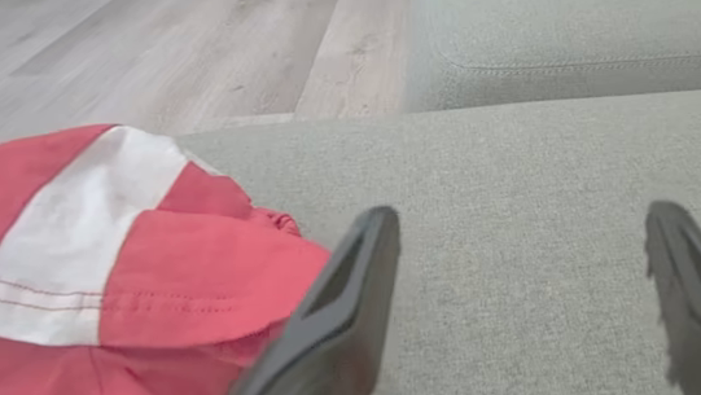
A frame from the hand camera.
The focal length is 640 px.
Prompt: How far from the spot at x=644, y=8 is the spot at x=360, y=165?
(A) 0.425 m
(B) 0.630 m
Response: A

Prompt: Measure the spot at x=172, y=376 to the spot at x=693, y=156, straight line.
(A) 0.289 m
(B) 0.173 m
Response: A

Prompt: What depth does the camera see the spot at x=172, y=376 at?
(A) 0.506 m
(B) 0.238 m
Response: B

